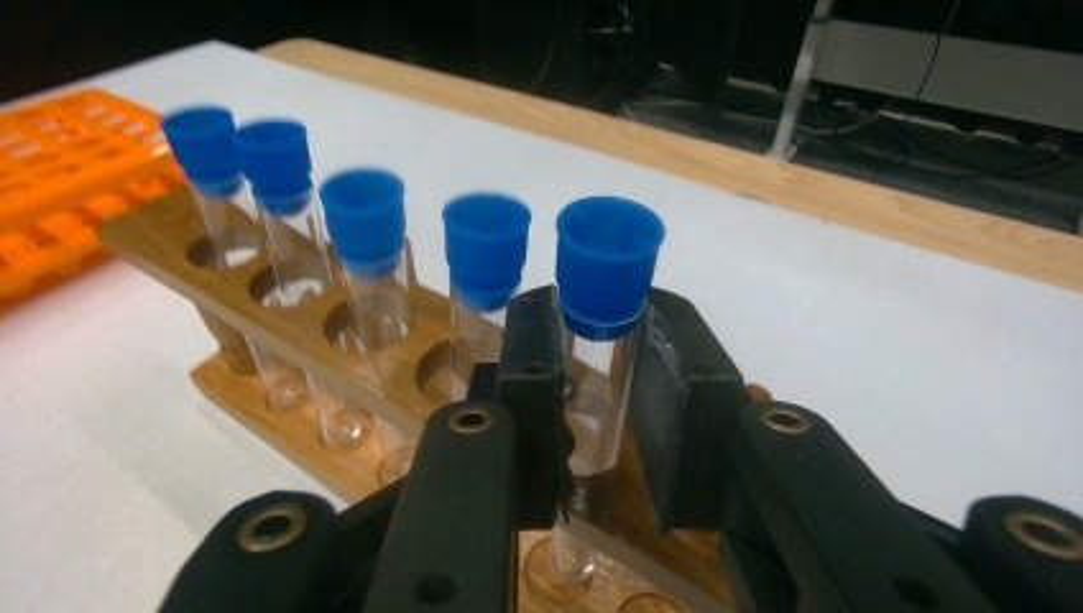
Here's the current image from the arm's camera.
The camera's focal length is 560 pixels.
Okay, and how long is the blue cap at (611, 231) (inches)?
0.7in

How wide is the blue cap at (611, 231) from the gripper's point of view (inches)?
0.5in

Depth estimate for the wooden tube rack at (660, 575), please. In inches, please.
3.2in

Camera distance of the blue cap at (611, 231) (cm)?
7.4cm

